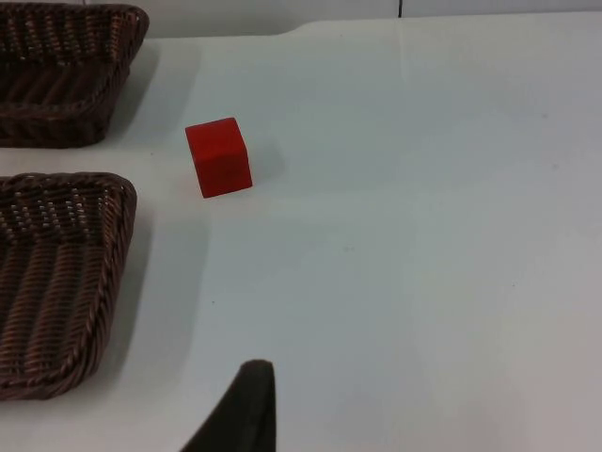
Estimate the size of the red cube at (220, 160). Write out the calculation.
True span ~ 6.7 cm
Endpoints: (211, 121), (228, 192)
Span in the image = sqrt((228 - 211)**2 + (192 - 121)**2) = 73 px
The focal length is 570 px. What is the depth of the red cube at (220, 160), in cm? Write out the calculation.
Depth = focal length * true span / span in the image = 570 * 6.7 / 73 = 52.3 cm
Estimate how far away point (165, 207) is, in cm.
54.1
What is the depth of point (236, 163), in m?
0.524
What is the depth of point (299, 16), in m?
0.728
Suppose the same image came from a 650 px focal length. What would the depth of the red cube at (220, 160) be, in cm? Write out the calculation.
Depth = focal length * true span / span in the image = 650 * 6.7 / 73 = 59.7 cm
